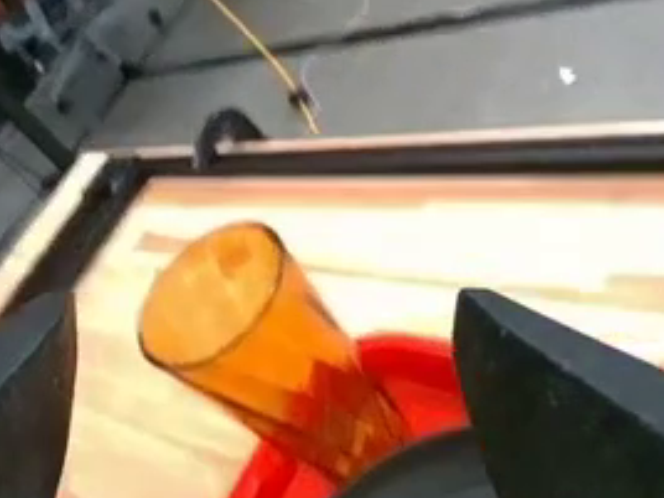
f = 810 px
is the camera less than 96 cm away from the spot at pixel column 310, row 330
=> Yes
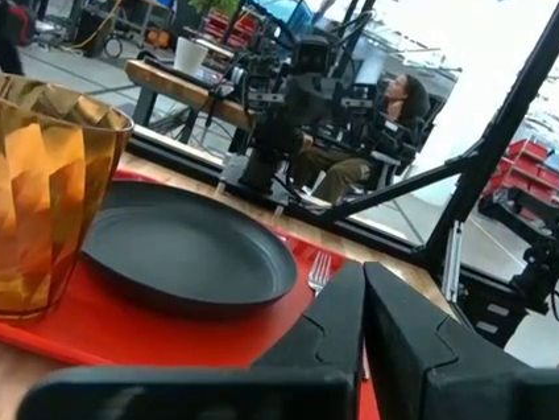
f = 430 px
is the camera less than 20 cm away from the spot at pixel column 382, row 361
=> Yes
